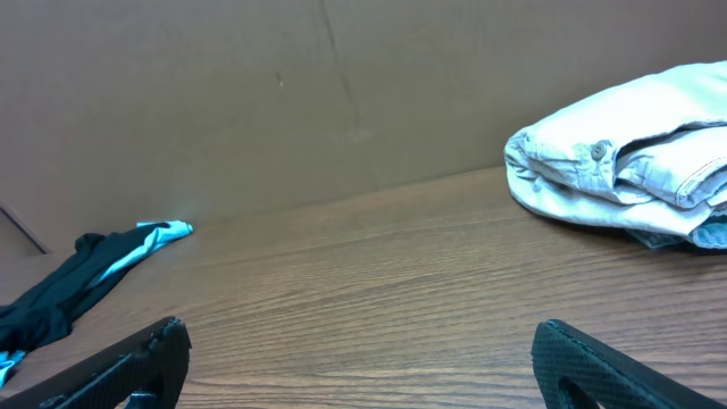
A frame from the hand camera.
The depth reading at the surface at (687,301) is 28.9 centimeters.
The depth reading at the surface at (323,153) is 63.7 centimeters.
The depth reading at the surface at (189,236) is 72.3 centimeters.
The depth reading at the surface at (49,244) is 86.3 centimeters.
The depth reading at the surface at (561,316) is 31.1 centimeters.
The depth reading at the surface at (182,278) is 57.3 centimeters.
